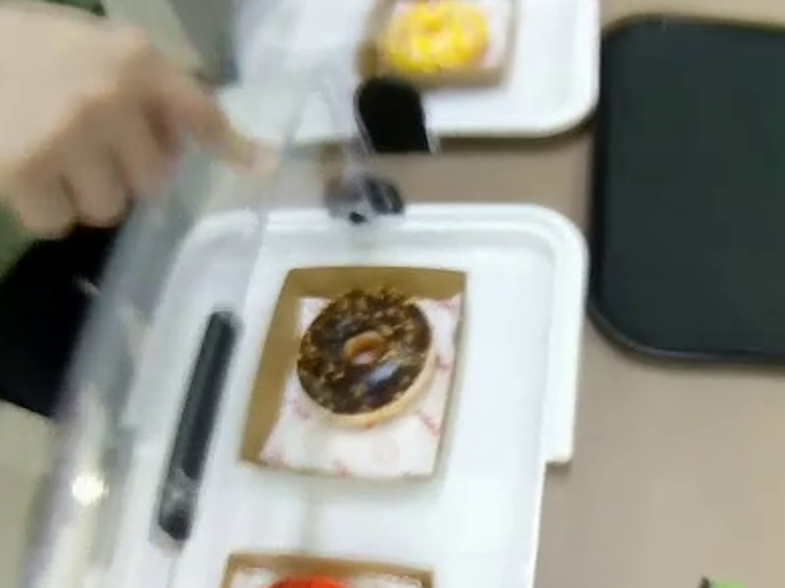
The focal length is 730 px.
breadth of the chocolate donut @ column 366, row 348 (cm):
9.0
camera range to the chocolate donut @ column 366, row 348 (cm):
47.3
